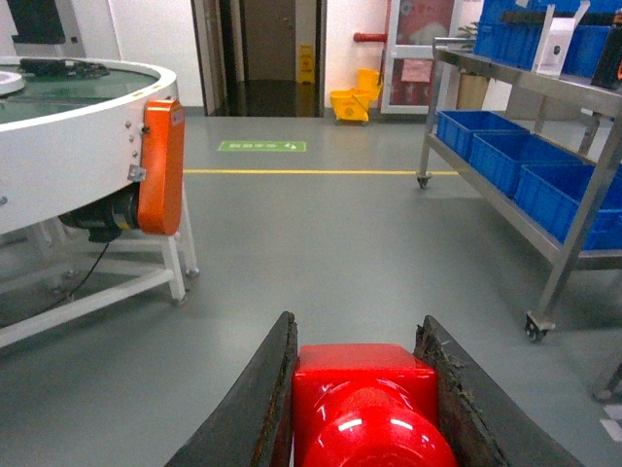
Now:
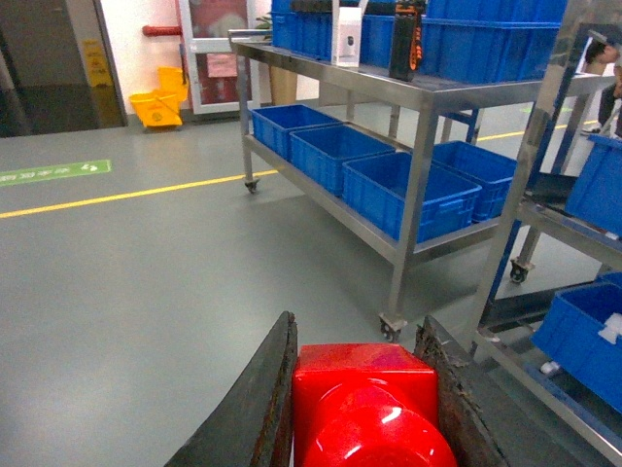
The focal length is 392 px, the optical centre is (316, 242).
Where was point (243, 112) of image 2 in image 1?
[431, 112]
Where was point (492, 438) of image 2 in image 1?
on the gripper
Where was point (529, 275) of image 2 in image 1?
out of view
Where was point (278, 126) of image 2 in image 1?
[463, 127]
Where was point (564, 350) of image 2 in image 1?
out of view
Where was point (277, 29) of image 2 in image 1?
[481, 38]
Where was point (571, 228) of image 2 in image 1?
out of view
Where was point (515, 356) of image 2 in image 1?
out of view
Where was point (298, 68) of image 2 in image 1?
[496, 74]
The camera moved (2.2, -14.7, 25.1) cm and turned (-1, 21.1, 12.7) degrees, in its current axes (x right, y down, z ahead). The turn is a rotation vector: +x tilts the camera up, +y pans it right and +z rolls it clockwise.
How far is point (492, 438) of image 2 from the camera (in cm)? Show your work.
In image 1: it moves with the camera, so can't triangulate
Estimated depth ≈ 6.4 cm
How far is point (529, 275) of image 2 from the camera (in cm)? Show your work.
In image 1: out of view, so can't triangulate
Estimated depth ≈ 185.1 cm
